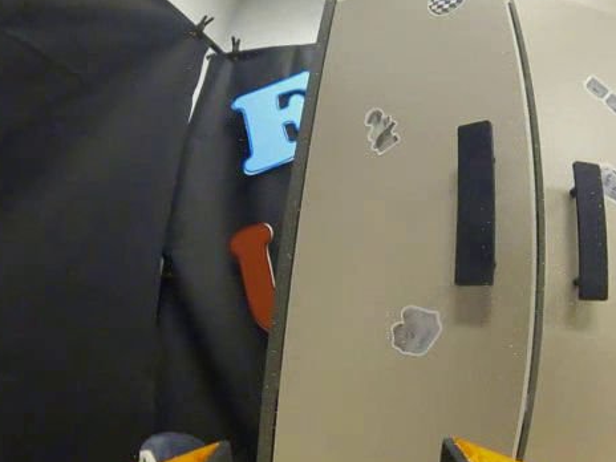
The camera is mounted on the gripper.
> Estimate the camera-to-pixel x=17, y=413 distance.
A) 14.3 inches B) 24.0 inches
B) 24.0 inches
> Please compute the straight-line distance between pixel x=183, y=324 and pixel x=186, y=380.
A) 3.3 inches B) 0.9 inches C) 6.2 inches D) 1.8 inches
C) 6.2 inches
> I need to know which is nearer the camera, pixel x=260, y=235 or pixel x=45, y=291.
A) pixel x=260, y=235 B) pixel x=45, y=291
B) pixel x=45, y=291
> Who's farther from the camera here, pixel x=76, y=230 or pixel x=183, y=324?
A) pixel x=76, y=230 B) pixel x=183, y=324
B) pixel x=183, y=324
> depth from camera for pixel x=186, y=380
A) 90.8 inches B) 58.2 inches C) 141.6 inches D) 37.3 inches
D) 37.3 inches
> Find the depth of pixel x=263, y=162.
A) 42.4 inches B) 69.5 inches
A) 42.4 inches
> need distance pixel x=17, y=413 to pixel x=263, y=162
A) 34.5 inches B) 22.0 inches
A) 34.5 inches
